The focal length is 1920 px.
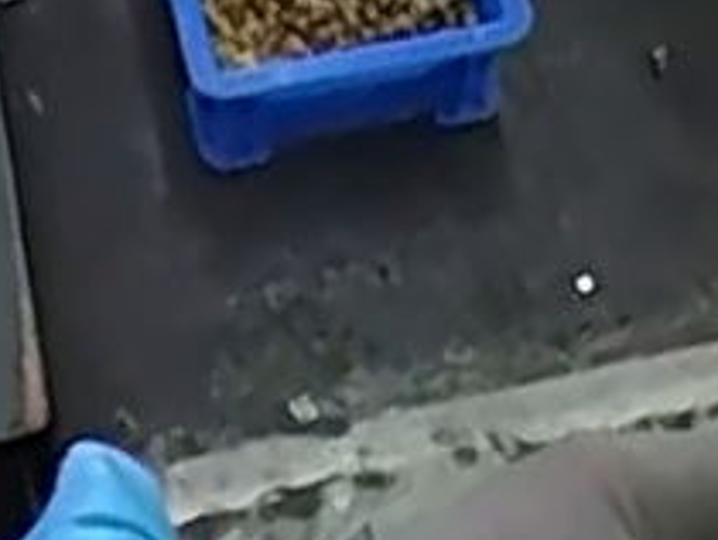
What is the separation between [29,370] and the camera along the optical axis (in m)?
0.54

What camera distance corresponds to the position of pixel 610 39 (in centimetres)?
59.5

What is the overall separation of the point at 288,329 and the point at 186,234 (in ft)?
0.14

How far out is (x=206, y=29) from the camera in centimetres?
53.6

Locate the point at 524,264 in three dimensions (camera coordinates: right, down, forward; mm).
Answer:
(48, -2, 563)

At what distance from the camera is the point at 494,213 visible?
57.0 cm

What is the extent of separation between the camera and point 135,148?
569 mm

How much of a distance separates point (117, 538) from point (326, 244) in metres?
0.21

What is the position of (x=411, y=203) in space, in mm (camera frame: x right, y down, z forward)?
(16, -20, 570)

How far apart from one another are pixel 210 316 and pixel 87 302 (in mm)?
36

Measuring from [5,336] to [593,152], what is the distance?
7.22 inches

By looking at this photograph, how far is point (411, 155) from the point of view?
58.0cm

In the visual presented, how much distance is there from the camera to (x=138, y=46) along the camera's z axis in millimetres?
584

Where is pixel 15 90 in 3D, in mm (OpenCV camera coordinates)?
(-104, -54, 576)

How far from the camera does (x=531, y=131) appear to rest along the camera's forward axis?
22.90 inches

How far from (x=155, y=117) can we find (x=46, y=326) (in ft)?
0.23

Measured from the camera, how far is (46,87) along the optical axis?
0.58 metres
